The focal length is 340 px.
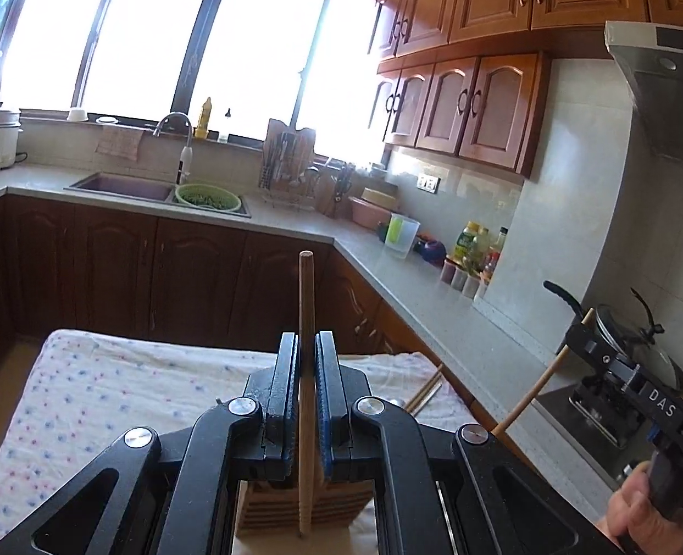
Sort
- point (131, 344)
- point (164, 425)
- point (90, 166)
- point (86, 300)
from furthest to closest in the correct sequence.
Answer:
1. point (90, 166)
2. point (86, 300)
3. point (131, 344)
4. point (164, 425)

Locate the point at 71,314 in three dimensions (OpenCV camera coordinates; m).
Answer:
(-1.143, 0.180, 1.109)

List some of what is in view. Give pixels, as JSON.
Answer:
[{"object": "chopstick", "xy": [306, 312]}]

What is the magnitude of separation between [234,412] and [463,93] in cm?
133.5

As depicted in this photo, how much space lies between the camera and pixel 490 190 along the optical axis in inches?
52.35

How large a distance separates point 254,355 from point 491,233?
3.591ft

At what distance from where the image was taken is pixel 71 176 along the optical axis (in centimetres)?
112.9

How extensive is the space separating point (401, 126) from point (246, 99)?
34.79 inches

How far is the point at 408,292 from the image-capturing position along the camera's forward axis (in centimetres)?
103.2

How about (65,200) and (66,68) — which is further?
(66,68)

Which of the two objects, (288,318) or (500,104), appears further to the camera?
(288,318)

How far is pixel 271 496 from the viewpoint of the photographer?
25.3 cm

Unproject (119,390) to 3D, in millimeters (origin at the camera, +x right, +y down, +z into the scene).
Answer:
(-321, 175, 404)

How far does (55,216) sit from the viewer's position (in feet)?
3.071

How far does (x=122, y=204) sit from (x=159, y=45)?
43.00 inches

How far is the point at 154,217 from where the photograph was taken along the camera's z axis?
1105 mm

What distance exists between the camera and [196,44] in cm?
142.4

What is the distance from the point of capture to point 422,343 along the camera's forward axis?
0.826 metres
